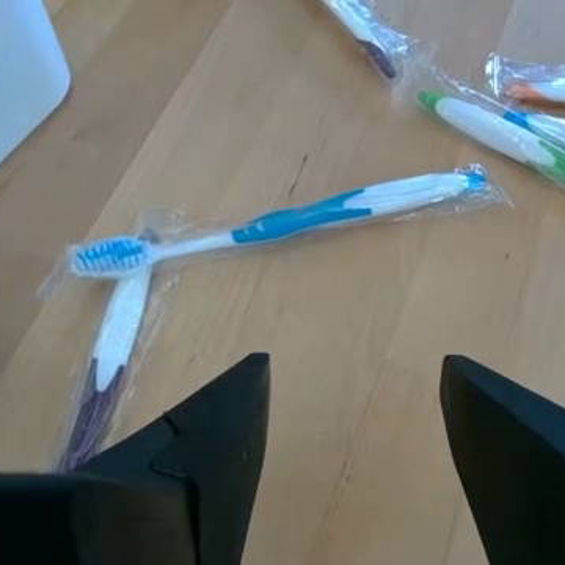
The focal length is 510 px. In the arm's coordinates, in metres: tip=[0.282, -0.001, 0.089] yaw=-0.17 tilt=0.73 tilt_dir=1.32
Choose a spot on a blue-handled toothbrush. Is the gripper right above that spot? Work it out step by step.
Blue-handled toothbrush: at (289, 218)
Going straight down, the gripper lands at: (317, 428)
Error right in the image ≈ -0.011 m
Error up in the image ≈ 0.084 m
Image right, in the arm's axes = (cos(yaw), sin(yaw)) = (cos(-0.17), sin(-0.17)) = (0.986, -0.169)
Image up, in the arm's axes = (-sin(yaw), cos(yaw)) = (0.169, 0.986)
Move = error right × image right + error up × image up = -0.011 × (0.986, -0.169) + 0.084 × (0.169, 0.986) = (0.003, 0.085) m
New position = tip + move = (0.282, -0.001) + (0.003, 0.085) = (0.285, 0.084) m
Distance to move = √(0.003² + 0.085²) = 0.085 m
Lined up (within 0.02 m)? 0.085 ≥ 0.02, so no
